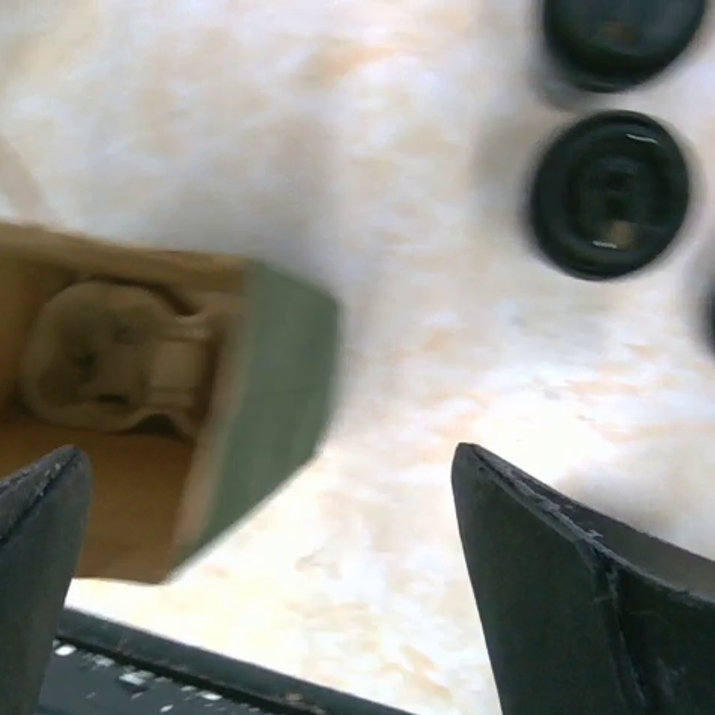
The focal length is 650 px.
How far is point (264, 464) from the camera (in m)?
0.301
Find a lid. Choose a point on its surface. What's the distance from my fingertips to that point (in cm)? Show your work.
Where the fingertips would meet: at (270, 455), depth ≈ 14.9 cm
Lid: at (613, 179), depth ≈ 33.5 cm
Forward = object depth − fingertip depth = 33.5 − 14.9 = 18.6 cm
Right of the fingertips ≈ 17.3 cm
Down from the fingertips ≈ -11.7 cm
Distance = √(forward² + right² + down²) = √(18.6² + 17.3² + (-11.7)²) = 28.0 cm
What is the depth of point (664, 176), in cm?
33.2
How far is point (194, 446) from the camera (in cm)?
43.2
